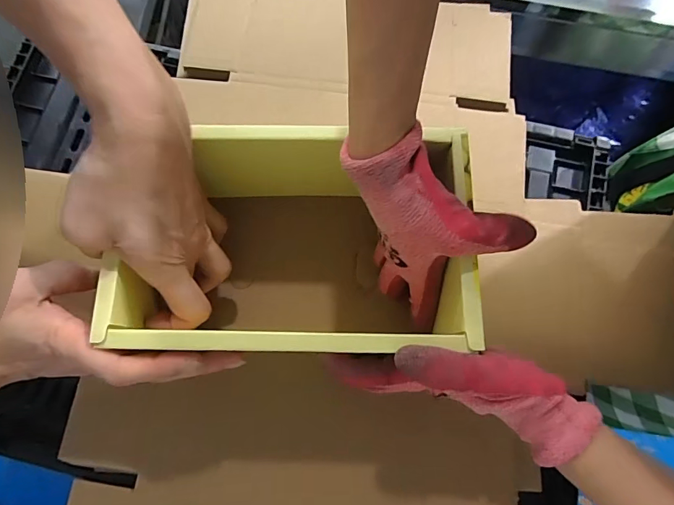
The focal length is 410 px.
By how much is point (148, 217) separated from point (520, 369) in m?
0.229

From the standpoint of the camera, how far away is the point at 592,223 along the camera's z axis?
366mm

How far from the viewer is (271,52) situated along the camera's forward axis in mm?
398

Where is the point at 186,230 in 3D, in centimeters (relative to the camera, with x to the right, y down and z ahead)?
(-9.4, -1.4, 25.6)

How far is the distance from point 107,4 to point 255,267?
205 mm

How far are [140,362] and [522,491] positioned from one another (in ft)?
0.975

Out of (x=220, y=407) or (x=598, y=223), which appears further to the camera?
(x=598, y=223)

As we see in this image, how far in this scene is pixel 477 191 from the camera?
1.213ft

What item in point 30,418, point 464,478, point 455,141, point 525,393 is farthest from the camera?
point 30,418

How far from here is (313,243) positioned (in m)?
0.362

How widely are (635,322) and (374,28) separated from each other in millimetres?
319

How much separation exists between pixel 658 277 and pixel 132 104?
1.348 ft

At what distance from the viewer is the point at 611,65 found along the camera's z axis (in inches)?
23.70

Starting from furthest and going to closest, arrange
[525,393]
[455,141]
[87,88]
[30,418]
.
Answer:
[30,418] → [455,141] → [525,393] → [87,88]

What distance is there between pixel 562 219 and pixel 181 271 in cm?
31.9

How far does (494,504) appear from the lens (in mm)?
310

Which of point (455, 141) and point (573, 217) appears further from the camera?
point (573, 217)

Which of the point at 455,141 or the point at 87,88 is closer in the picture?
the point at 87,88

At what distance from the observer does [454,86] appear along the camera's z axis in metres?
0.395

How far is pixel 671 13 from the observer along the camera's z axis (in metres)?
0.543

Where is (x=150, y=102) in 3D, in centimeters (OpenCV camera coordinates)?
(-9.9, -8.0, 21.8)

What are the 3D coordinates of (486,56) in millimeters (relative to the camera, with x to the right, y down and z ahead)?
(147, -193, 405)

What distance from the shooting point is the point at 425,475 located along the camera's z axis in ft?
1.028
